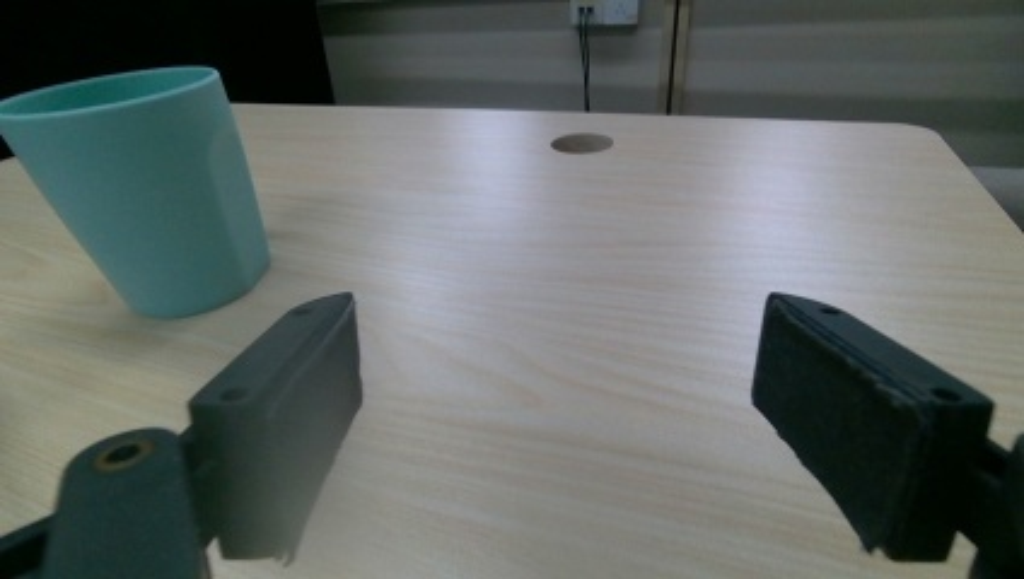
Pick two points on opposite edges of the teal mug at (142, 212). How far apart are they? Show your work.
Actual size ≈ 12.3 cm
Edge pixels: (104, 78), (172, 317)
Size in the image = sqrt((172 - 104)^2 + (317 - 78)^2) = 248 px
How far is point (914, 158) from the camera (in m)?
0.344
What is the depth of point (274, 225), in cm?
33.2
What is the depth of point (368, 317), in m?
0.240
